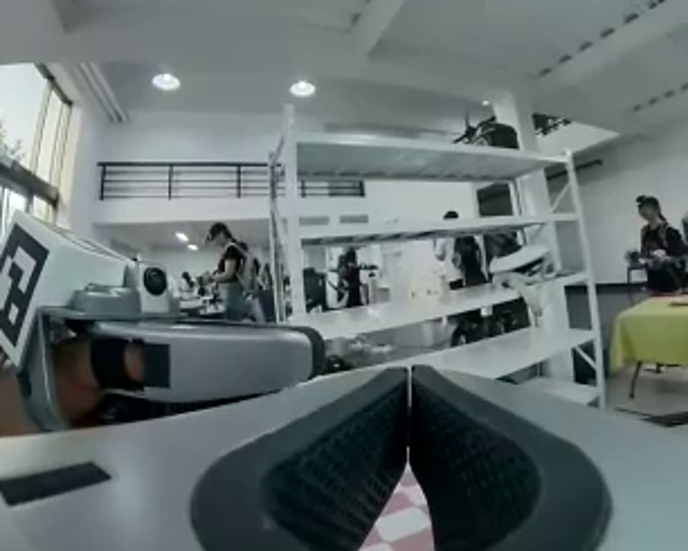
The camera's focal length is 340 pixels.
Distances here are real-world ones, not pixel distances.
What's the spatial distance between point (495, 77) and point (684, 302)? Roughly is fine.
about 2.4 meters
Estimate how far from the lens point (507, 142) is. Roughly is fine.
about 1.9 meters
What's the distance from my viewpoint to point (495, 77)? Roughly is fine.
about 2.4 meters
Quick check: how far is point (662, 176) from point (518, 358)? Roughly is fine.
about 4.7 meters
What's the distance between point (507, 142) and point (356, 174)? Roughly is fine.
about 1.0 meters
quick check: point (662, 176) or point (356, 174) closer to cam?
point (356, 174)
Assess if point (518, 358) is at a larger distance from the camera than point (390, 178). Yes or no?
no
